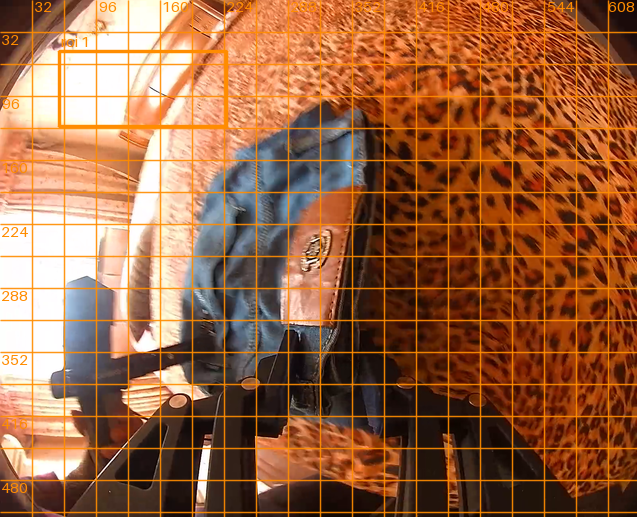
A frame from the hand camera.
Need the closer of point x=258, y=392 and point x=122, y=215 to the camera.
point x=258, y=392
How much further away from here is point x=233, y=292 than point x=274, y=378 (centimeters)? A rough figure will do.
11 cm
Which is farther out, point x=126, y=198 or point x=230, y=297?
point x=126, y=198
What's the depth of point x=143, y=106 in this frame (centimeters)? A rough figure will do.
121 cm
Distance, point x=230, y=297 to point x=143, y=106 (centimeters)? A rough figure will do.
213 cm
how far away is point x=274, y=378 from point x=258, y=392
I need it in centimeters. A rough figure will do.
1 cm
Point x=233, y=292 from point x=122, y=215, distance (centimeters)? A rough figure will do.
260 cm
